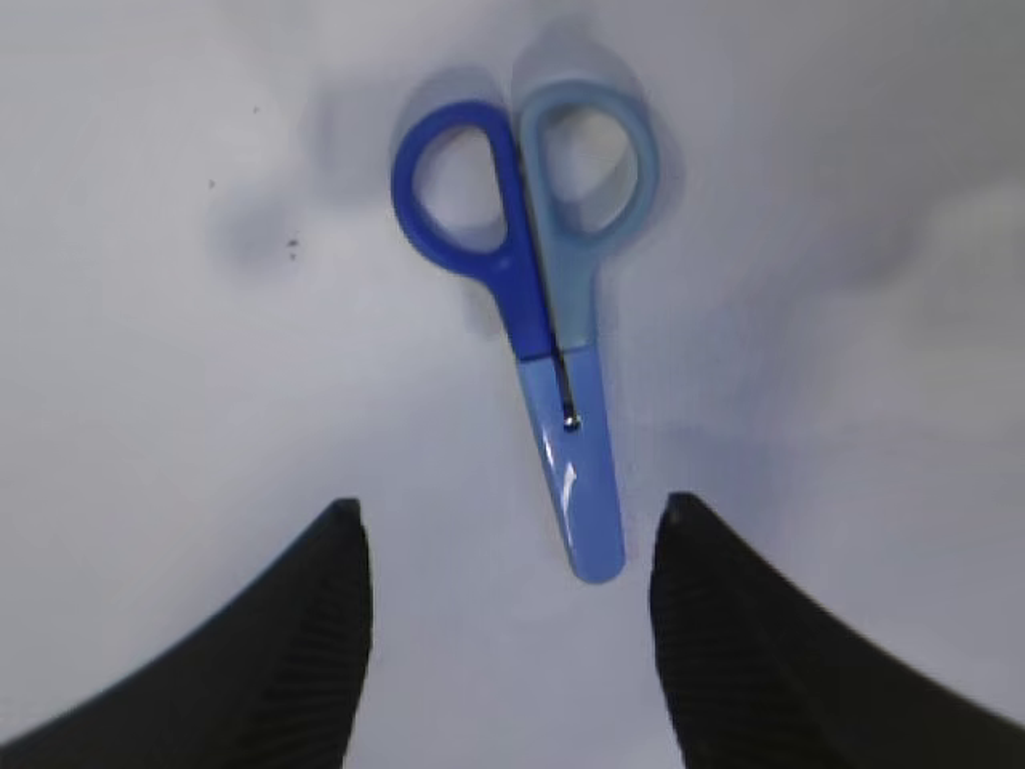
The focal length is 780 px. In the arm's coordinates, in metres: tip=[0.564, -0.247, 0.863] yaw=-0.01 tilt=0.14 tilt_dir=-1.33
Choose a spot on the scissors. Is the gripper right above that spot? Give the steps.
Scissors: at (537, 306)
Where the gripper would land: (493, 320)
Error right in the picture ≈ 0.009 m
Error up in the picture ≈ 0.007 m
Picture right, in the arm's axes = (cos(yaw), sin(yaw)) = (cos(-0.01), sin(-0.01)) = (1.000, -0.010)
Picture up, in the arm's axes = (-sin(yaw), cos(yaw)) = (0.010, 1.000)
Move = error right · picture right + error up · picture up = 0.009 · (1.000, -0.010) + 0.007 · (0.010, 1.000) = (0.009, 0.007) m
Target = tip + move = (0.564, -0.247) + (0.009, 0.007) = (0.573, -0.240) m
Distance to move = √(0.009² + 0.007²) = 0.011 m
Lined up (within 0.02 m)? 0.011 < 0.02, so yes
